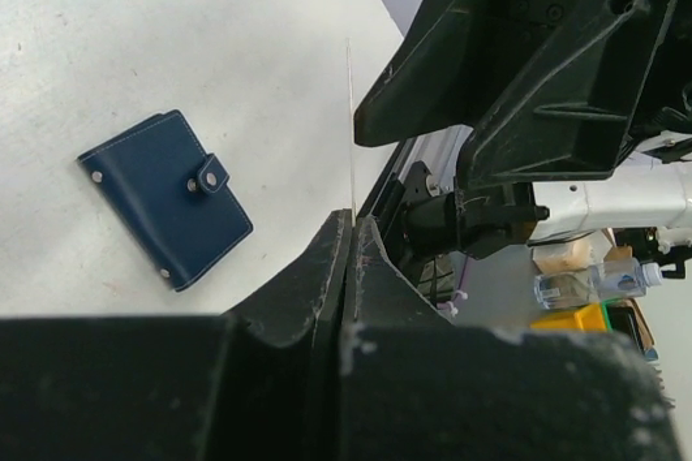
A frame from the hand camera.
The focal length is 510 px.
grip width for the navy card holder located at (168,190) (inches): 4.0
